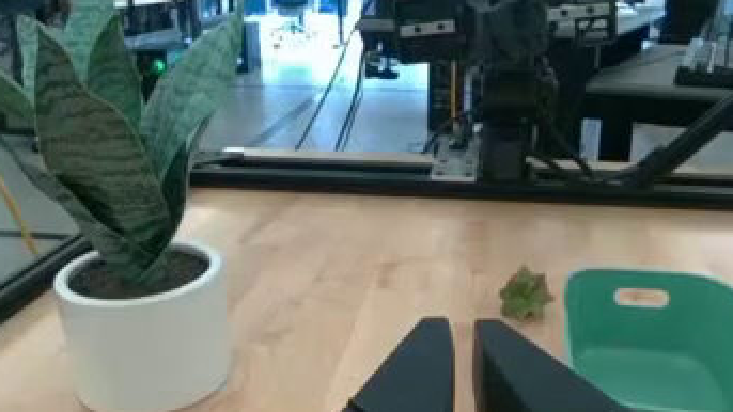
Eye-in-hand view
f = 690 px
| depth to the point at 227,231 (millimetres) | 675 |
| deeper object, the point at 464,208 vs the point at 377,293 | point at 464,208 |
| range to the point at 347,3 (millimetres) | 4395 |
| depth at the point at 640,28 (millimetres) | 1326 |
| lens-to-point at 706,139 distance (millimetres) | 707 |
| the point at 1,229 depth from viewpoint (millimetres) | 2978 |
